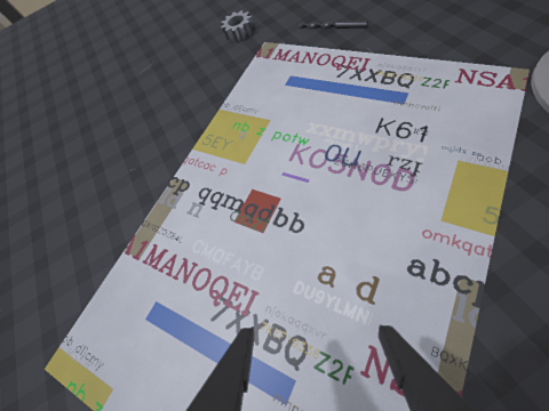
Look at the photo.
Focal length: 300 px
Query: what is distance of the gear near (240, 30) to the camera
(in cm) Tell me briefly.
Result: The distance between the lens and the gear near (240, 30) is 27.8 centimetres.
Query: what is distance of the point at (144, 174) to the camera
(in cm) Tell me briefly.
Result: The distance between the lens and the point at (144, 174) is 23.9 centimetres.
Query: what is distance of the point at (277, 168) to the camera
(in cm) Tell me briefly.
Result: The distance between the lens and the point at (277, 168) is 20.8 centimetres.
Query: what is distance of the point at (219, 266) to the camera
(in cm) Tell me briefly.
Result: The distance between the lens and the point at (219, 266) is 18.5 centimetres.
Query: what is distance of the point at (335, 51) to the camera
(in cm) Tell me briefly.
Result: The distance between the lens and the point at (335, 51) is 24.7 centimetres.
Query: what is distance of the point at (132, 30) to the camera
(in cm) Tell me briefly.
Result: The distance between the lens and the point at (132, 30) is 35.0 centimetres.
